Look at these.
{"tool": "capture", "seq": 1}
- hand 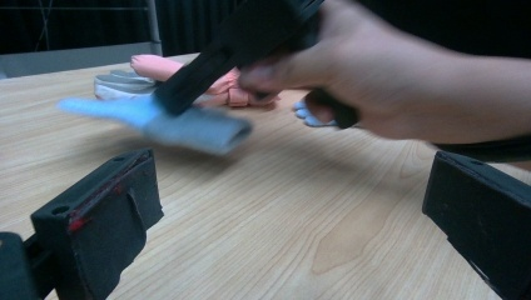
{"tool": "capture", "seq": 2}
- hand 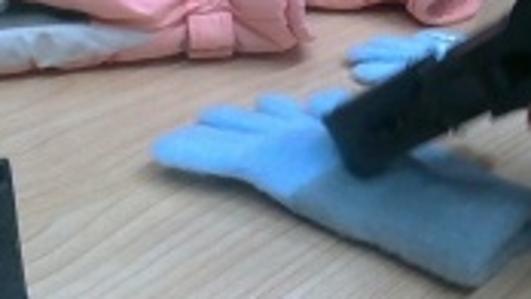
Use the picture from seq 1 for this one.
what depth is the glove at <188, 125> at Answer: roughly 20.3 centimetres
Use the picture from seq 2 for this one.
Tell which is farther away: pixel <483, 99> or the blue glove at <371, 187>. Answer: the blue glove at <371, 187>
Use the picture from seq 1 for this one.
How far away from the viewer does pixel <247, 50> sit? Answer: roughly 16.3 centimetres
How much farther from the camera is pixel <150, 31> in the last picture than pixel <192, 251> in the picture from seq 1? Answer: 16.0 centimetres
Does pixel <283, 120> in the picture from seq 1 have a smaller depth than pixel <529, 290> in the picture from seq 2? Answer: no
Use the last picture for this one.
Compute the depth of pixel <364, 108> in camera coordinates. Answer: roughly 20.9 centimetres
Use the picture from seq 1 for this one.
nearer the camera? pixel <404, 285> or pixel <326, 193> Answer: pixel <404, 285>
